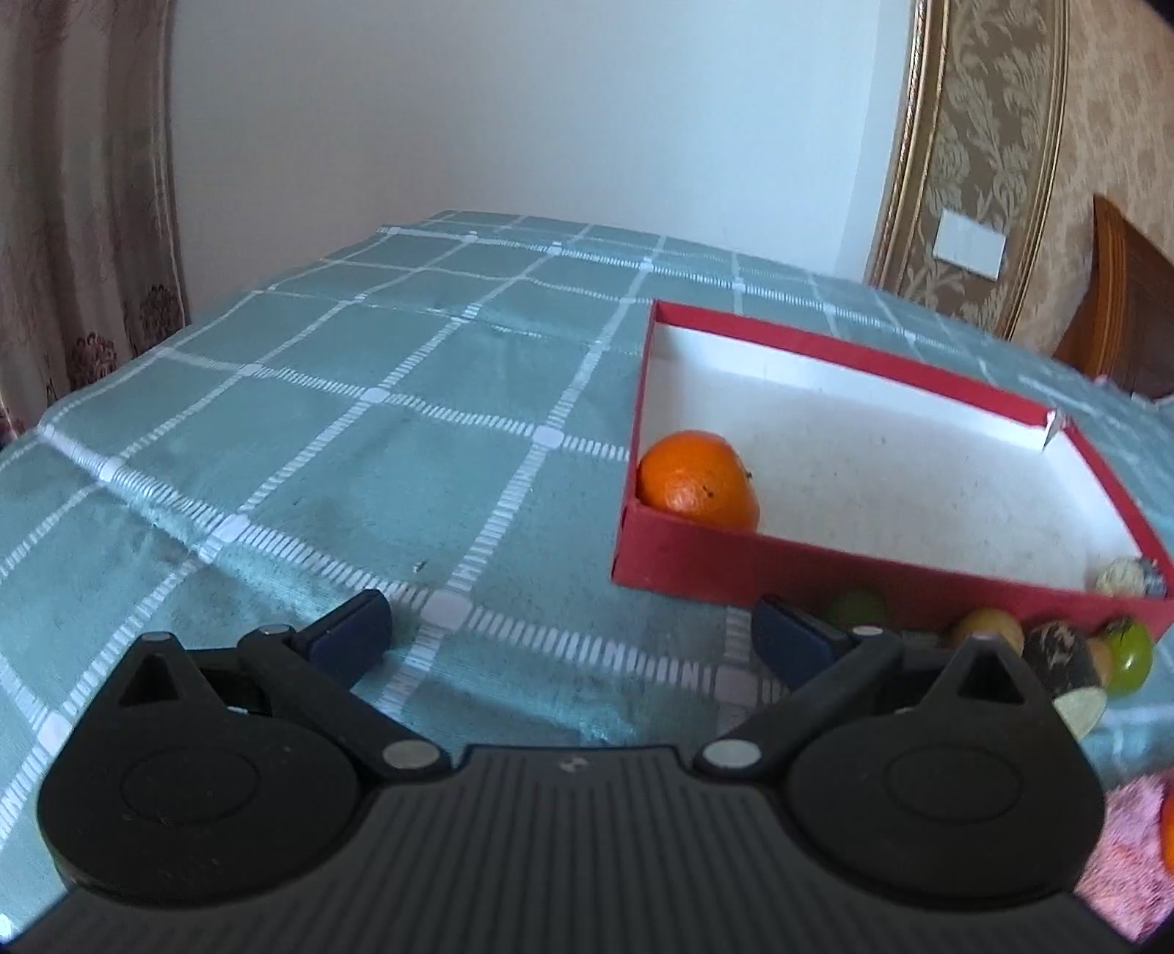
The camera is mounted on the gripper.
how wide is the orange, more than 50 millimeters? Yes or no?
no
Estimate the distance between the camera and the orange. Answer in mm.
157
